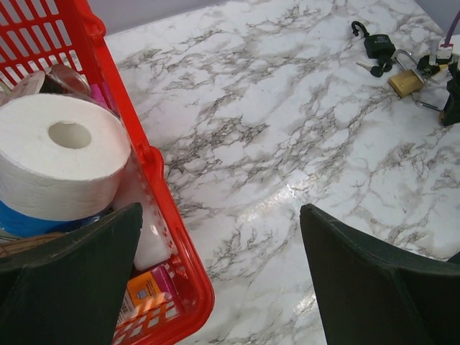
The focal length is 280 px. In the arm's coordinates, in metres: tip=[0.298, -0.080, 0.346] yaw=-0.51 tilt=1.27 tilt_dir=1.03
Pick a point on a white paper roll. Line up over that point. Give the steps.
White paper roll: at (66, 149)
Where the gripper would land: (207, 267)
Offset right in the picture ≈ -0.129 m
Offset up in the picture ≈ 0.075 m
Picture right, in the arm's axes = (cos(yaw), sin(yaw)) = (cos(-0.51), sin(-0.51)) = (0.873, -0.488)
Picture up, in the arm's axes = (-sin(yaw), cos(yaw)) = (0.488, 0.873)
Move = offset right × picture right + offset up × picture up = -0.129 × (0.873, -0.488) + 0.075 × (0.488, 0.873) = (-0.076, 0.128) m
Goal = tip + move = (0.298, -0.080) + (-0.076, 0.128) = (0.222, 0.048) m
Distance to move = √((-0.076)² + 0.128²) = 0.149 m
Lined up already (within 0.02 m)? 0.149 ≥ 0.02, so no
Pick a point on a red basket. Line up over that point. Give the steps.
Red basket: at (45, 32)
Where the gripper would land: (207, 267)
Offset right in the picture ≈ -0.238 m
Offset up in the picture ≈ 0.294 m
Picture right, in the arm's axes = (cos(yaw), sin(yaw)) = (cos(-0.51), sin(-0.51)) = (0.873, -0.488)
Picture up, in the arm's axes = (-sin(yaw), cos(yaw)) = (0.488, 0.873)
Move = offset right × picture right + offset up × picture up = -0.238 × (0.873, -0.488) + 0.294 × (0.488, 0.873) = (-0.064, 0.373) m
Goal = tip + move = (0.298, -0.080) + (-0.064, 0.373) = (0.234, 0.293) m
Distance to move = √((-0.064)² + 0.373²) = 0.378 m
Lined up already (within 0.02 m)? 0.378 ≥ 0.02, so no
